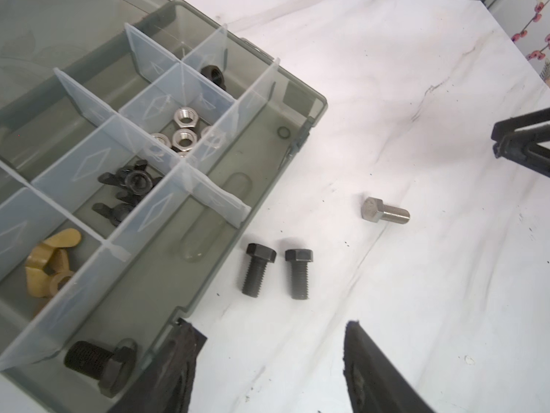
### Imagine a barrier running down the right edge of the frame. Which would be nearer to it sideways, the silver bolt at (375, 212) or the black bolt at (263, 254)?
the silver bolt

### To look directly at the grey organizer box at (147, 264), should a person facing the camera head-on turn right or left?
right

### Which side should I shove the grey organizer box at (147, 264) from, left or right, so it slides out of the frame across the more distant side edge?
left

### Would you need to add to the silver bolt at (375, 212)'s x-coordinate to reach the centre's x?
no

